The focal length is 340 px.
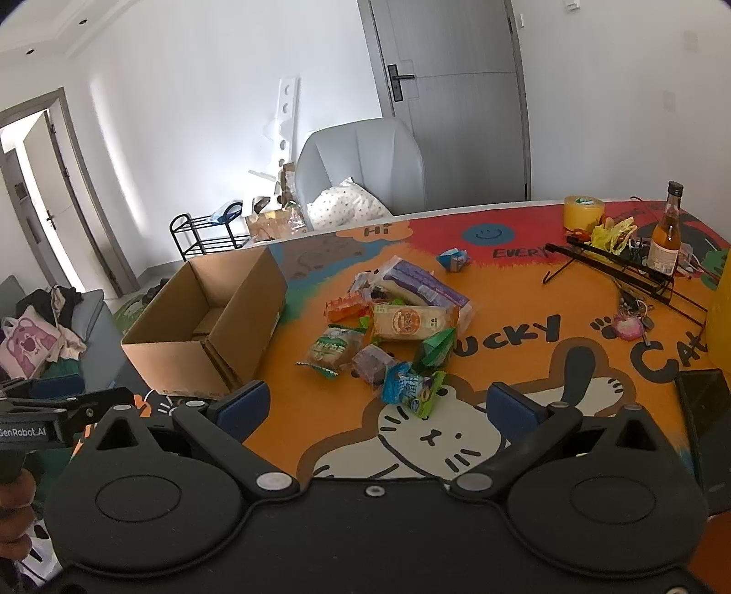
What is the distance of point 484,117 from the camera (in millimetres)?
1803

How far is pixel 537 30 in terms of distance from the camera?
3.762ft

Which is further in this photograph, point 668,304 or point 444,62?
point 444,62

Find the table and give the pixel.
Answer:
[502,320]

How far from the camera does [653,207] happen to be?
1.885 feet

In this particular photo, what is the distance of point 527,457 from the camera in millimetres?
63

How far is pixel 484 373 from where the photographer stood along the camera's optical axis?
344 millimetres

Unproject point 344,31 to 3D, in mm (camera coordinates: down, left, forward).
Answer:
(-1598, 185, 1553)

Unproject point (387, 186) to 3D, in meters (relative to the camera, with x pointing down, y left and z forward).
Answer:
(-0.419, -0.043, 1.209)

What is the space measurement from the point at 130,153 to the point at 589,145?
306.2 cm

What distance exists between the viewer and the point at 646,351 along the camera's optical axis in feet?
0.990

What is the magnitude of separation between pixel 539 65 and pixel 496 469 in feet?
6.426

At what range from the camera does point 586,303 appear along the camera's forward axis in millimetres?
391

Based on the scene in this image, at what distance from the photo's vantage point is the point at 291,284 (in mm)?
580

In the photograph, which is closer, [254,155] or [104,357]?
[104,357]

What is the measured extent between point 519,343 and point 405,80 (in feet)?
6.298

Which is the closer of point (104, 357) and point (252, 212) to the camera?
point (104, 357)

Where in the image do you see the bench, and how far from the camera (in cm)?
(526, 379), 32.4 cm

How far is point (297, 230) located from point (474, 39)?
1.616 metres
